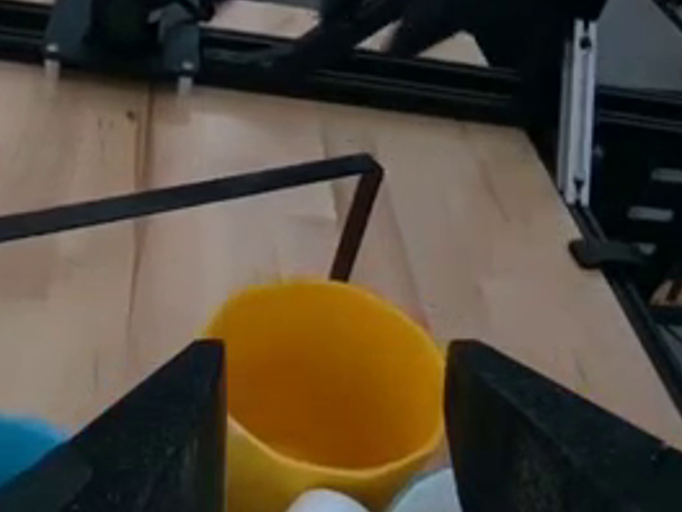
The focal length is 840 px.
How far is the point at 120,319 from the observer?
1.571 ft

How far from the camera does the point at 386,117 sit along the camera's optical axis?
0.738m

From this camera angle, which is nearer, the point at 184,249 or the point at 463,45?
the point at 184,249

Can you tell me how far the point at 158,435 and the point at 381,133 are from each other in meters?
0.649

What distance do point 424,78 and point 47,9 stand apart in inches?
13.59

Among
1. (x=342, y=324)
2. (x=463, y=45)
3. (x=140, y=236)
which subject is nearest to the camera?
(x=342, y=324)

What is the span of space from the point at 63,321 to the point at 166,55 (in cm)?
29.0

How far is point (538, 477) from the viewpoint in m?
0.081

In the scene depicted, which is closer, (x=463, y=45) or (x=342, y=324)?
(x=342, y=324)

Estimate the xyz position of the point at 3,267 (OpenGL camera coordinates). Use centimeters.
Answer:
(-20.2, -0.7, -48.6)

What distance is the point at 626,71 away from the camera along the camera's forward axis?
3.027 metres

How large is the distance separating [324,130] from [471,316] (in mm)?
223

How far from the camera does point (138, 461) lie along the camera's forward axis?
0.232ft

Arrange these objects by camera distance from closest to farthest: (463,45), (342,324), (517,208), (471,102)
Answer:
(342,324) → (517,208) → (471,102) → (463,45)

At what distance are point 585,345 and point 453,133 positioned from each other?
0.252 m

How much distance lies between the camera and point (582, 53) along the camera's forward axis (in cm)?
71.5

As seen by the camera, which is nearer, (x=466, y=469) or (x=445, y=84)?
(x=466, y=469)

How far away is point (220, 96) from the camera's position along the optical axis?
0.697m

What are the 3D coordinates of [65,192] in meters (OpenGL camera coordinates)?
(-0.187, 0.043, -0.554)

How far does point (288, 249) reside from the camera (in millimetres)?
565

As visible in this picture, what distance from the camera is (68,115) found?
62.2 cm

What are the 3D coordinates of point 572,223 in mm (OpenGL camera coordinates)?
(180, 26, -672)

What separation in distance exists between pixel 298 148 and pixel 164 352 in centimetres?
25.0
